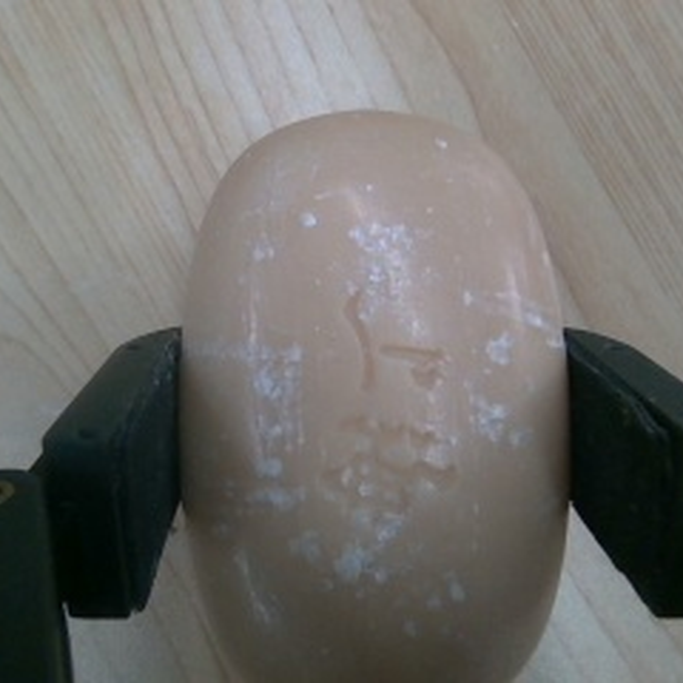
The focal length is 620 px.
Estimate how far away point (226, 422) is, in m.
0.079
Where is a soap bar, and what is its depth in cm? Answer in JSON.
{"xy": [374, 414], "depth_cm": 7.4}
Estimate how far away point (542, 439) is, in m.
0.080
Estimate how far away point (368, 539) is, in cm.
7.3
